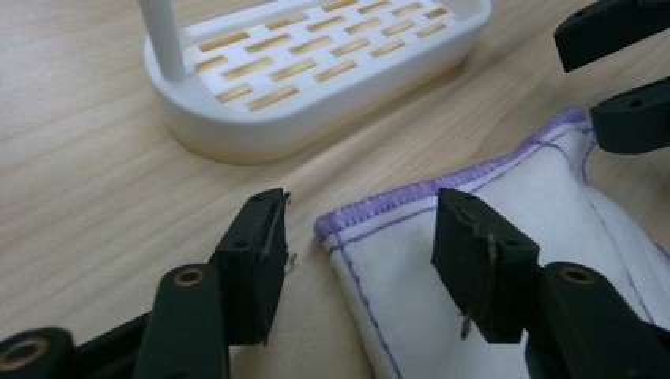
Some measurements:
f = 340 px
In this picture, how far from the camera is the surface at (367, 346)?
[1] 64 millimeters [2] 103 millimeters
[2] 103 millimeters
How far is the surface at (133, 182) to the surface at (422, 89)?
[1] 82 millimeters [2] 130 millimeters
[2] 130 millimeters
Of the surface at (133, 182) and the surface at (577, 40), which lies nearer to the camera?
[1] the surface at (577, 40) [2] the surface at (133, 182)
[2] the surface at (133, 182)
